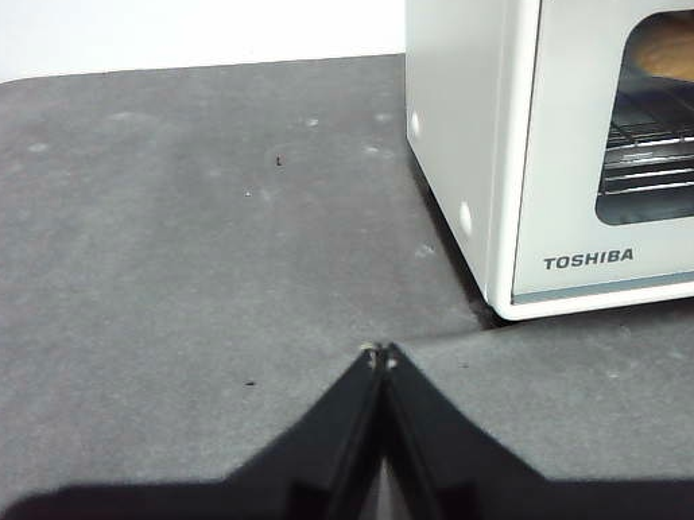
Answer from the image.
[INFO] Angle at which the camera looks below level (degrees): 35°
